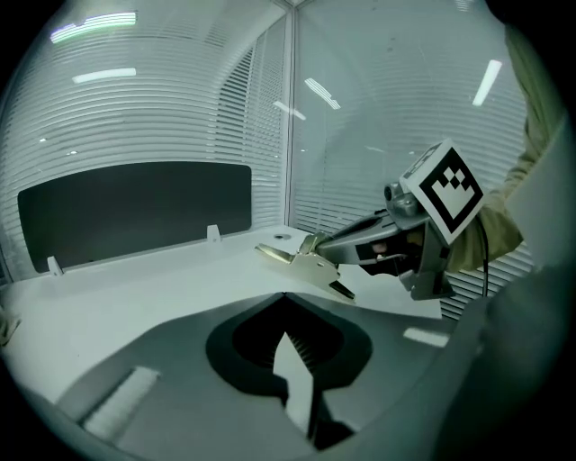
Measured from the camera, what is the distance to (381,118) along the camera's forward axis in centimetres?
32.9

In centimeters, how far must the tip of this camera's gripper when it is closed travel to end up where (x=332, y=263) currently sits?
6.4

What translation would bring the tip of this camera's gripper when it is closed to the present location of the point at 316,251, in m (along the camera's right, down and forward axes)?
(0.026, -0.026, 0.054)

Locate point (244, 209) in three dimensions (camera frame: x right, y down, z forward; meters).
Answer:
(-0.163, -0.075, 0.480)

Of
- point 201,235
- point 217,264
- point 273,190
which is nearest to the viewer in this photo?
point 217,264

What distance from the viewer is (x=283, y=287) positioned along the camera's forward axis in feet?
0.826

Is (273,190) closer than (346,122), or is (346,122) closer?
(346,122)

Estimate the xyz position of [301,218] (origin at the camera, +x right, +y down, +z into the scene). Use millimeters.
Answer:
(59, -57, 664)

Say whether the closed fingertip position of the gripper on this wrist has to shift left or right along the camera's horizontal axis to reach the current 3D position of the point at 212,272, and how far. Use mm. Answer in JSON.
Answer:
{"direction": "left", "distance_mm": 179}

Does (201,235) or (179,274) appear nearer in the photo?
(179,274)

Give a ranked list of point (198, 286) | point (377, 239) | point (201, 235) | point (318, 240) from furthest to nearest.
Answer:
point (201, 235)
point (198, 286)
point (318, 240)
point (377, 239)

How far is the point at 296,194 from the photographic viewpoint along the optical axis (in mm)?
654

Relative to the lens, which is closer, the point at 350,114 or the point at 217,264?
the point at 217,264

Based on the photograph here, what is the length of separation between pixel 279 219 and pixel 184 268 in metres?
0.470

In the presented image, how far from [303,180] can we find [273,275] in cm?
47.2

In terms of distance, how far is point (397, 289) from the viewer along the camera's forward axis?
23.9 cm

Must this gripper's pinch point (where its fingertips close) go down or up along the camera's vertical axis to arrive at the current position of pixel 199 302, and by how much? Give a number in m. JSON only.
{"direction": "down", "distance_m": 0.071}

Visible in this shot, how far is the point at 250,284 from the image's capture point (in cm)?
25.5

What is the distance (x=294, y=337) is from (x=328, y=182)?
21.36 inches

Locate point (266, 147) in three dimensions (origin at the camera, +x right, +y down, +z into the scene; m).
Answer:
(-0.095, -0.354, 0.525)

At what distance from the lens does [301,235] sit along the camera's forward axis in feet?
1.796

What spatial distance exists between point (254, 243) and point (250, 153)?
351 mm

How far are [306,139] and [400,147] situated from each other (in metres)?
0.391

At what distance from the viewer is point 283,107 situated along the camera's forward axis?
522 millimetres

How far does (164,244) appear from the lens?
314 mm

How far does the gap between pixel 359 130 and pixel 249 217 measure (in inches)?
20.57

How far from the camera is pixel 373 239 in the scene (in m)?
0.118
